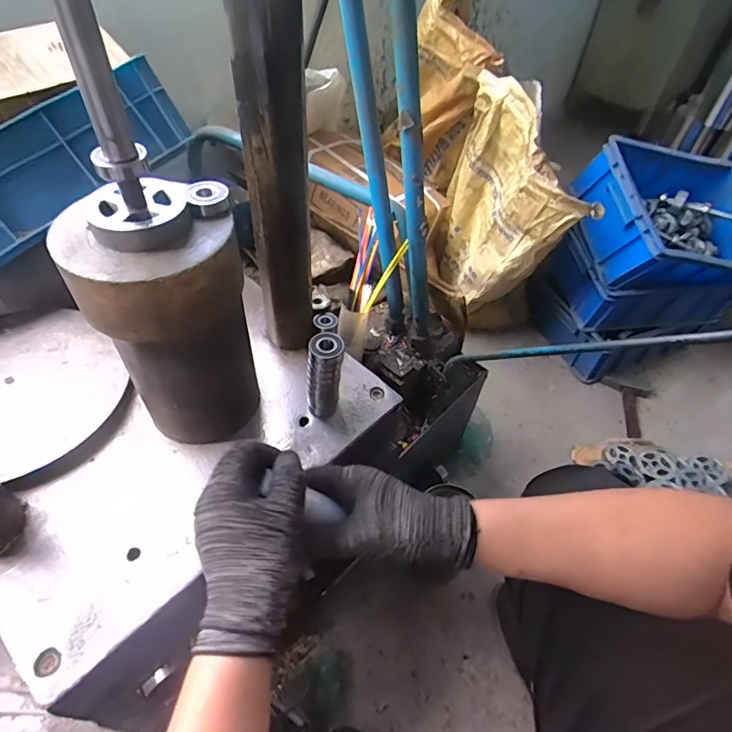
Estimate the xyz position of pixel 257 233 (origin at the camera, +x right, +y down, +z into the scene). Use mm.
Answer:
(-122, -150, 533)

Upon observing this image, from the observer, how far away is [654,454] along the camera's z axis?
1050mm

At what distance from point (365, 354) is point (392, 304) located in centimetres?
9.2

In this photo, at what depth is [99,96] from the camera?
0.322 metres

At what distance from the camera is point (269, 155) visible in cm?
44.9

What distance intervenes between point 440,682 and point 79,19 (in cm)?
95.4

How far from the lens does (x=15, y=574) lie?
458mm

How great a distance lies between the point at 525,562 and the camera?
39.5 centimetres

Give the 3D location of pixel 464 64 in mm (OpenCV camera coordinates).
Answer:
(201, -616, 960)

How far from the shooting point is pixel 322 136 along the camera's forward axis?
1.234 meters

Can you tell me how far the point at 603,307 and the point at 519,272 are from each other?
0.229m

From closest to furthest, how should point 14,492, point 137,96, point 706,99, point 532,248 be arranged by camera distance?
point 14,492
point 137,96
point 532,248
point 706,99

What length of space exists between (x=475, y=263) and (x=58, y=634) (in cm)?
99.3

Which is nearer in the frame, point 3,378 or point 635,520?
point 635,520

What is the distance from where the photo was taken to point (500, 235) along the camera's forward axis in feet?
3.338

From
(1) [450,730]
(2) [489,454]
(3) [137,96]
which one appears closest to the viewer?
(3) [137,96]

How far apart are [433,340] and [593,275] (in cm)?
50.3

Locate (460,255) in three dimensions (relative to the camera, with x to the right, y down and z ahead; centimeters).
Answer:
(24.3, -28.2, 120.6)

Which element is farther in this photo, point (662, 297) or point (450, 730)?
point (662, 297)

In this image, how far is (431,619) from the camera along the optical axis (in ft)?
2.769

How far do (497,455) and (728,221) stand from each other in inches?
29.30

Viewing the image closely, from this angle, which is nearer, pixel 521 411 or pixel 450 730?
pixel 450 730

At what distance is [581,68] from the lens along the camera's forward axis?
7.278ft
